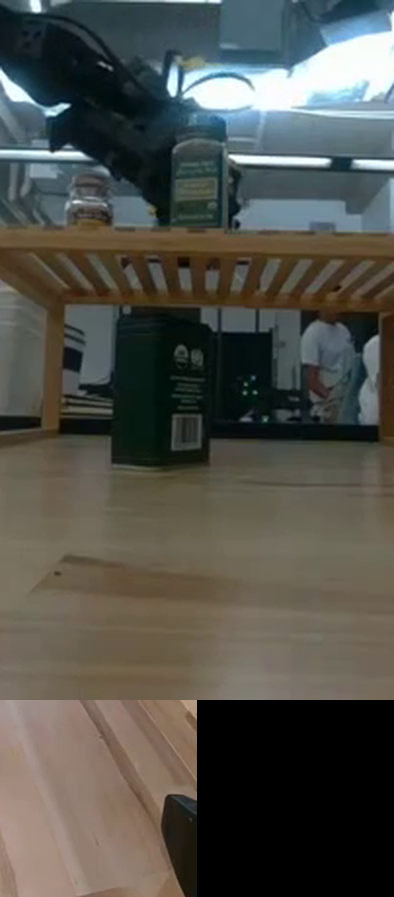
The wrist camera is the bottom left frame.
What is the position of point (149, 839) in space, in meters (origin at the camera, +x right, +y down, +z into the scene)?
(0.036, 0.029, 0.333)

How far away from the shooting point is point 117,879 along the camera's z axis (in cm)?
30.7

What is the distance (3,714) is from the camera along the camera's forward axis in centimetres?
39.4

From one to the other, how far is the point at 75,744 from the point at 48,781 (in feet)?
0.167

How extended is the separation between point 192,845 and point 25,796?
0.806 feet

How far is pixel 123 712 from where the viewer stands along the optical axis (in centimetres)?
42.2

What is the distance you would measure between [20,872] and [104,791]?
3.98 inches

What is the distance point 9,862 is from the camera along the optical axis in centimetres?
29.6

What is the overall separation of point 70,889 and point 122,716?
19.2 cm

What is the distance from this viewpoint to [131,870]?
12.35 inches

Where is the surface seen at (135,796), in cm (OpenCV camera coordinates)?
(2.8, -0.2, 35.5)

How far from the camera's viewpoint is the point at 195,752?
6.24 inches

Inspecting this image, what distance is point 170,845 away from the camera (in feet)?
0.369

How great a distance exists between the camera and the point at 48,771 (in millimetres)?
355

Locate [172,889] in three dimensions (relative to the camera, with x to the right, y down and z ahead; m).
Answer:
(0.031, 0.039, 0.198)

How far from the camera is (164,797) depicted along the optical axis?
1.182 ft
